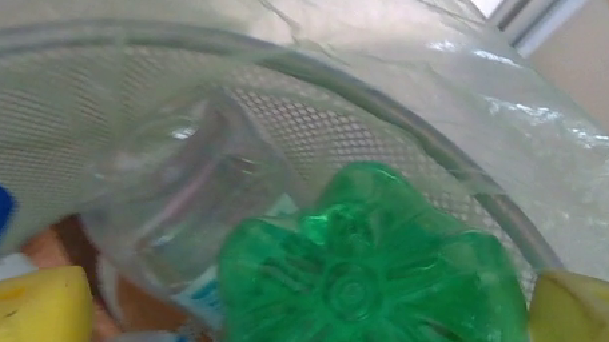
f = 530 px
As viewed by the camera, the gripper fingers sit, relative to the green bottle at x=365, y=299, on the left.
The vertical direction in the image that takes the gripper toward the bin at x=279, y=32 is up.
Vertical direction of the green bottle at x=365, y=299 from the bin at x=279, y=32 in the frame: down
